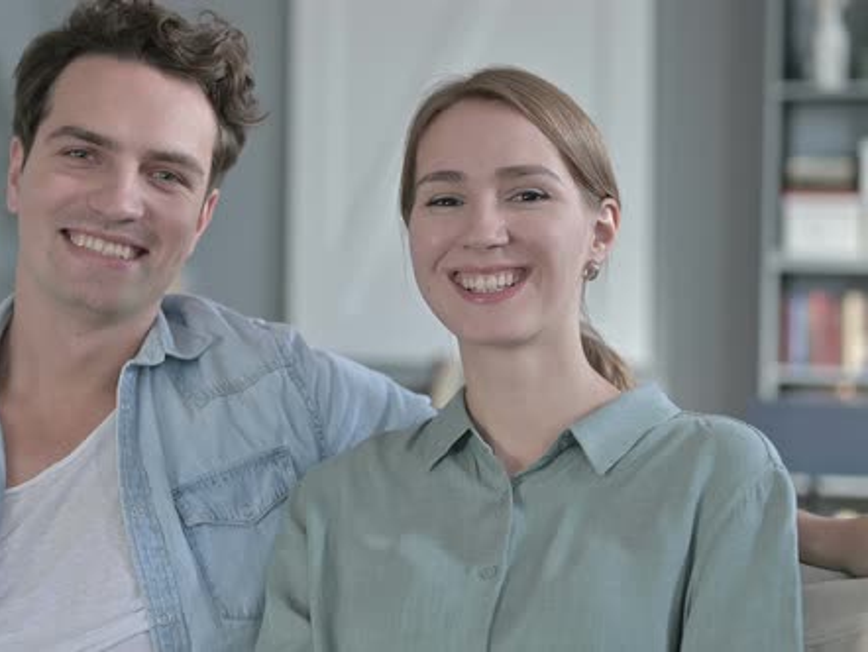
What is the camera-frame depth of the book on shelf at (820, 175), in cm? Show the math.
Opposite edges: (782, 173), (857, 173)
Physical span parallel to the image plane: about 23.6 cm
Span in the image = 857 - 782 = 75 px
Focal length: about 1620 px
Depth = focal length * physical span / span in the image = 1620 * 23.6 / 75 = 509.8 cm
